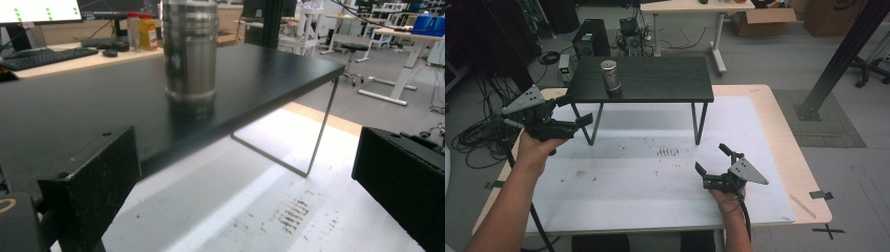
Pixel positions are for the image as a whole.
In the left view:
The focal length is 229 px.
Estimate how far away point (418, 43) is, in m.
2.177
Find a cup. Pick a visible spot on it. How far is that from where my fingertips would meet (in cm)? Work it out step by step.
Where the fingertips would meet: pixel (242, 141), depth ≈ 11.4 cm
Cup: pixel (190, 51), depth ≈ 15.9 cm
Forward = object depth - fingertip depth = 15.9 - 11.4 = 4.5 cm
Right of the fingertips ≈ -3.2 cm
Down from the fingertips ≈ -5.9 cm
Total distance = √(forward² + right² + down²) = √(4.5² + (-3.2)² + (-5.9)²) = 8.1 cm
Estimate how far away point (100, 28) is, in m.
1.818
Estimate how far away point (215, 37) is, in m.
0.169
